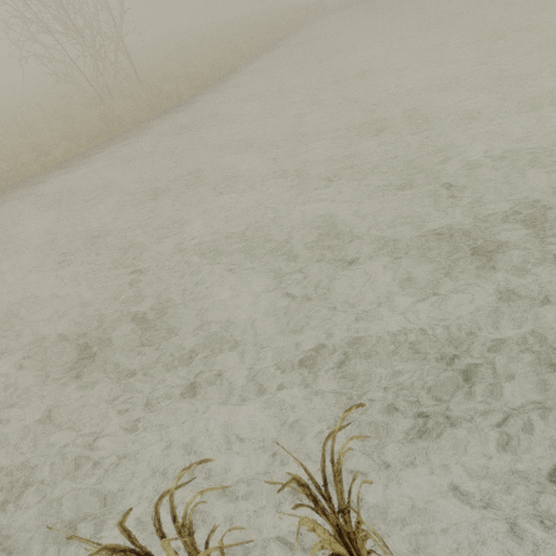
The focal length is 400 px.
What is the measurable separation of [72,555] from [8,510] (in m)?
1.03

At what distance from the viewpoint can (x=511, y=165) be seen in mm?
6439

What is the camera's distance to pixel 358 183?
7451mm

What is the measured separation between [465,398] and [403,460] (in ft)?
2.69

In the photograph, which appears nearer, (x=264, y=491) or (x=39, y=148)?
(x=264, y=491)

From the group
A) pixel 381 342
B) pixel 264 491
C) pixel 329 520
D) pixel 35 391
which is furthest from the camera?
pixel 35 391

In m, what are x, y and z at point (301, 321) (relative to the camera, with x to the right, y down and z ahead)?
(0.30, 0.55, 4.88)

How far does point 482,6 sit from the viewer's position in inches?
697

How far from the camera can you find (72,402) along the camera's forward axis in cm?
491

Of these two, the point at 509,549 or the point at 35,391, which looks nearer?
the point at 509,549

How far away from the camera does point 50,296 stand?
7212mm

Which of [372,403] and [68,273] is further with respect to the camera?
[68,273]

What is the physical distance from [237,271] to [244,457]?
3.14 metres

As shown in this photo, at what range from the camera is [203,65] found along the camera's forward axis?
21.3 m

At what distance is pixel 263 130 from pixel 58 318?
745cm

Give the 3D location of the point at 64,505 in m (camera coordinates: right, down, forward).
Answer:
(-1.98, 2.14, 3.80)

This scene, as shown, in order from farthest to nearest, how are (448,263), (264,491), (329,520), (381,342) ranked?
(448,263) → (381,342) → (264,491) → (329,520)

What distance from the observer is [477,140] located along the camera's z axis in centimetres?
754

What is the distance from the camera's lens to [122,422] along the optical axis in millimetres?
4415

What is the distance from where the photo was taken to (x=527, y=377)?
3364 millimetres

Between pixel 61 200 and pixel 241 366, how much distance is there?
28.7 ft
